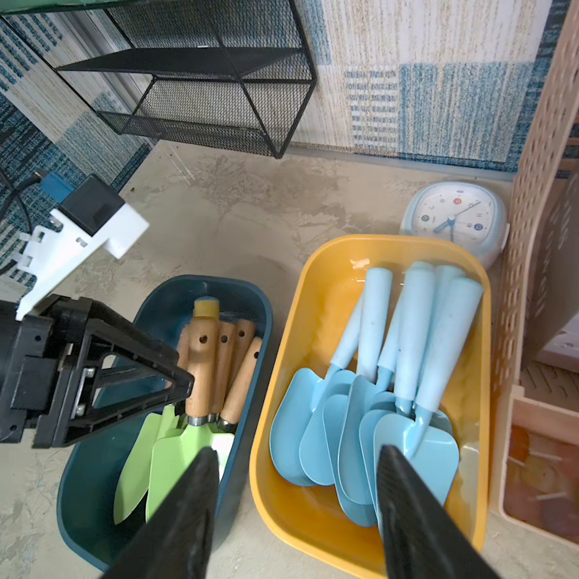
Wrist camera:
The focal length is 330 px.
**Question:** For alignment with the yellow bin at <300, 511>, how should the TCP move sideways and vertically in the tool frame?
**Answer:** Right: 0.002 m, down: 0.173 m.

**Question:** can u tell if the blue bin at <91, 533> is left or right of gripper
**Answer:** Left.

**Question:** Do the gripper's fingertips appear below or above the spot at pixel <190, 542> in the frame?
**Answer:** Above.

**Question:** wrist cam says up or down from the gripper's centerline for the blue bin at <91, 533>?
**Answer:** Down.

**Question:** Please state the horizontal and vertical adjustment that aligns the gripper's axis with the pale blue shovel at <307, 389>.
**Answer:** Right: 0.008 m, down: 0.128 m.

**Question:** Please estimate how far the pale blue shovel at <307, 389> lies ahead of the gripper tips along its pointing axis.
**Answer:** ~0.170 m.

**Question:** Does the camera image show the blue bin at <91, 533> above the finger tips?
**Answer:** No.

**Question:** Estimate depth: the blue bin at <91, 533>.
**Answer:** ~0.288 m.

